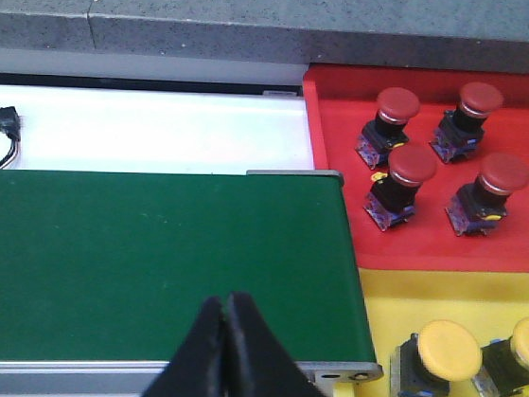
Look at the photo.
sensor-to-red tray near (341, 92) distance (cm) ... 52.6
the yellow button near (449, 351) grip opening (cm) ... 3.7
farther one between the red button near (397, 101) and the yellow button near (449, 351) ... red button
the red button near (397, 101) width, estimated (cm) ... 3.6
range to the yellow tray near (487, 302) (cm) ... 38.7
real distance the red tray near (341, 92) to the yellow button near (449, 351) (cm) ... 32.2
